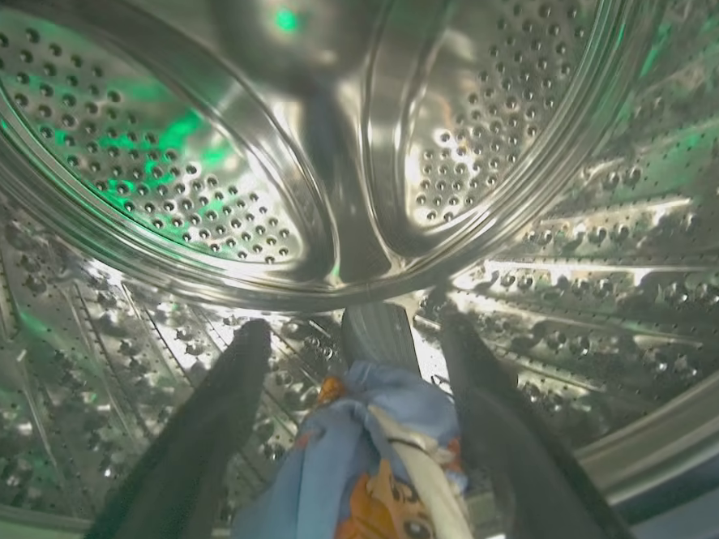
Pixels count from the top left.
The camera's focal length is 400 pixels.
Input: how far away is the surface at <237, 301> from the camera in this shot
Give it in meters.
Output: 0.394m
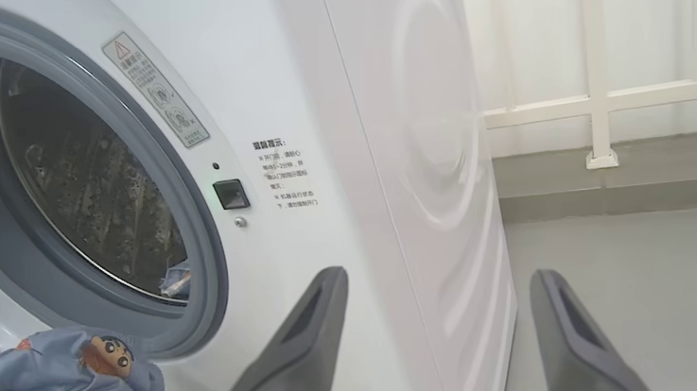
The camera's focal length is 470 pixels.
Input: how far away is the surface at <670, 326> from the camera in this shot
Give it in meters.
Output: 0.663m
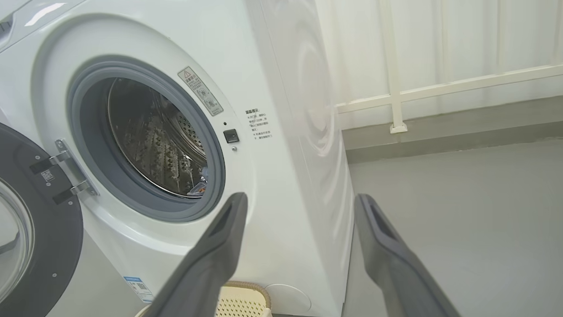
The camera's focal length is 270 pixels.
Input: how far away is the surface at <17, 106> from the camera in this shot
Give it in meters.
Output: 0.556m
